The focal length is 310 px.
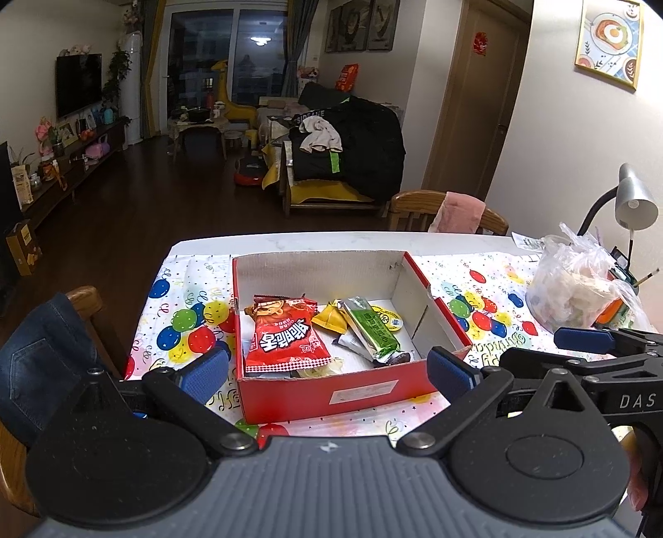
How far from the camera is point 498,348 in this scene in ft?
1.63

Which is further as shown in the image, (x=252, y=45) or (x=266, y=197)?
(x=252, y=45)

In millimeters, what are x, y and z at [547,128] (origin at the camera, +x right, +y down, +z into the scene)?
(913, -615, 938)

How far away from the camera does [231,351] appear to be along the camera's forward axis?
0.43m

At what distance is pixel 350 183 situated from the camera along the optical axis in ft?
6.97

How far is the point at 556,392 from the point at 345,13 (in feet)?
13.64

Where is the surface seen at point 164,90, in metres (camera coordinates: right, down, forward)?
(-2.473, -2.801, 3.579)

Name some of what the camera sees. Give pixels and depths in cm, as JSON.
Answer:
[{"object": "bench", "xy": [477, 290], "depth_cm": 62.9}, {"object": "box", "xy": [332, 395], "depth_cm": 33.0}]

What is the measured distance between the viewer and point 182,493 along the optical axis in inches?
1.60

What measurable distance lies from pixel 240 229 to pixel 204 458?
212.7cm

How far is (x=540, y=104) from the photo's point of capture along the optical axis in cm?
93.6

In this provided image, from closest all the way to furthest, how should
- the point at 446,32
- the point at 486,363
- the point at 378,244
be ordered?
the point at 486,363 → the point at 378,244 → the point at 446,32

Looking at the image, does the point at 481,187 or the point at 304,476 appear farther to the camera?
the point at 481,187

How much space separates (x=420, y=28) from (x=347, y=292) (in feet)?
7.11

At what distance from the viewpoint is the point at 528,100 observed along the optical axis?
3.257 ft

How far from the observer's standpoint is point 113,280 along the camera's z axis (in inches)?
59.04

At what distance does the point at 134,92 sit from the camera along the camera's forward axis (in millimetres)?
3195

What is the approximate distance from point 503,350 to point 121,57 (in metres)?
4.89
